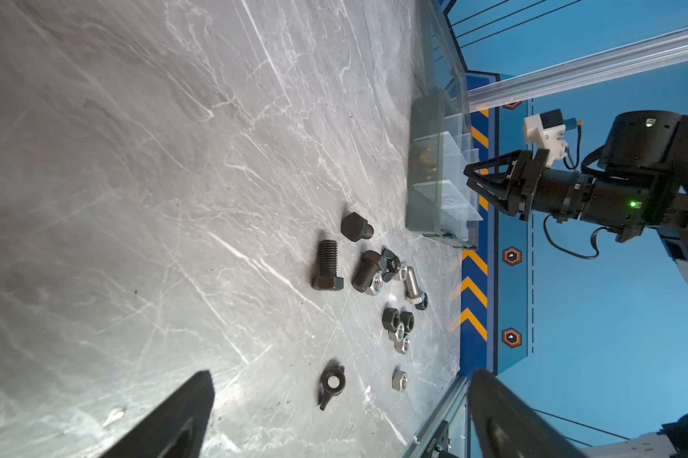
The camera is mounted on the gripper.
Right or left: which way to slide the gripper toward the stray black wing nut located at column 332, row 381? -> left
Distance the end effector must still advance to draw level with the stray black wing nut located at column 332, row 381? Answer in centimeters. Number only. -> 10.6
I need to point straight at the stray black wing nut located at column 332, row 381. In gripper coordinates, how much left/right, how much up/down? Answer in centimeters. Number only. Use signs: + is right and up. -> -1.0, -14.4
